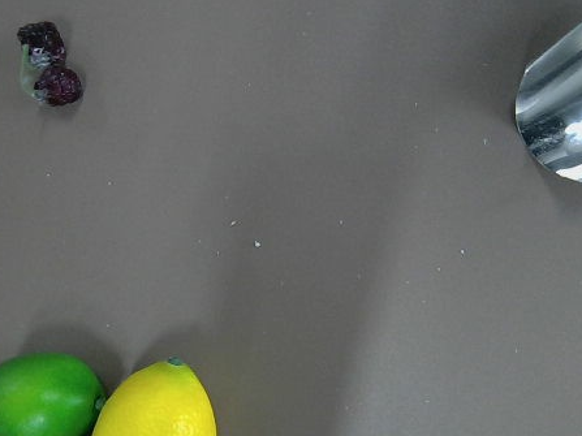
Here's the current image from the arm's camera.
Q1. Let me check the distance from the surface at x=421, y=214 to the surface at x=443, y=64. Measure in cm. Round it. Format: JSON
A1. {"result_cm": 8}

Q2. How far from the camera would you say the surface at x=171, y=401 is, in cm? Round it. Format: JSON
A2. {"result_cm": 32}

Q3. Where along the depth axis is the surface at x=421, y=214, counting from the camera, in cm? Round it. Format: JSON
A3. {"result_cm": 34}

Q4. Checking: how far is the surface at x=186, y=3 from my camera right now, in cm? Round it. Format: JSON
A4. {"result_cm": 36}

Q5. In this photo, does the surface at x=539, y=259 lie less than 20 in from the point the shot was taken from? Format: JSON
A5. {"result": true}

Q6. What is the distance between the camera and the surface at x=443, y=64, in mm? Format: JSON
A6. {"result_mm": 333}

